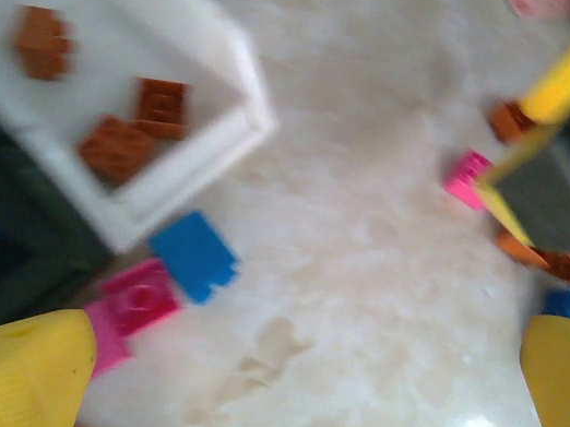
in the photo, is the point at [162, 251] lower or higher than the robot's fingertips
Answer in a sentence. The point at [162, 251] is higher in the photo.
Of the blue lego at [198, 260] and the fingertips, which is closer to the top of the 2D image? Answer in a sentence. The blue lego at [198, 260] is closer to the top edge than the fingertips.
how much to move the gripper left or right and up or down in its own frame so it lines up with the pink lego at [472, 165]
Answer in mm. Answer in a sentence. The sideways and vertical offset from the gripper's axis to the pink lego at [472, 165] is 121 mm to the right and 57 mm down.
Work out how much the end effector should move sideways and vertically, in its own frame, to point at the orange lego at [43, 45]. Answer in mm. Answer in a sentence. It's 154 mm to the left and 34 mm up in the gripper's frame.
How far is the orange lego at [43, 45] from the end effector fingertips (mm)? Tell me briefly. Estimated at 243 mm.
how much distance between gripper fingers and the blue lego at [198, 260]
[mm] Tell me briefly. Close to 145 mm.
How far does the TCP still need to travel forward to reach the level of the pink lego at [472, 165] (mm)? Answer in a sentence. It's 218 mm.
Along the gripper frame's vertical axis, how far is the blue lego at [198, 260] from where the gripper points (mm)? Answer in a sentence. The up/down offset of the blue lego at [198, 260] from the tool axis, in the gripper's frame, is 66 mm down.
